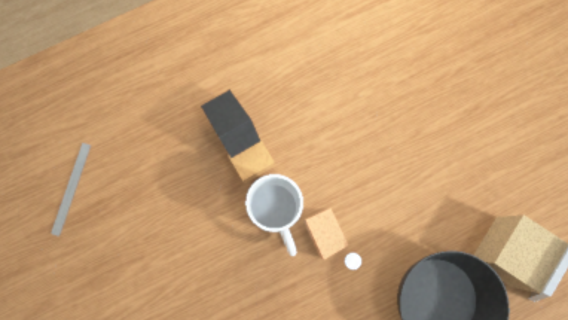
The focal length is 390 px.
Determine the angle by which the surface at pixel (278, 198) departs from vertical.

90°.

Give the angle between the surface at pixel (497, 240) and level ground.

90°.

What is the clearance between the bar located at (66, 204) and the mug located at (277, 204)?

9.9 in.

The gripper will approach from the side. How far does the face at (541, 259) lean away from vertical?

90°.

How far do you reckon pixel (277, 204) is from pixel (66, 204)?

12.1 in.

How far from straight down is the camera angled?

11°.

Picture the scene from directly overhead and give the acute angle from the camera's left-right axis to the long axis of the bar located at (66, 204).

74°.

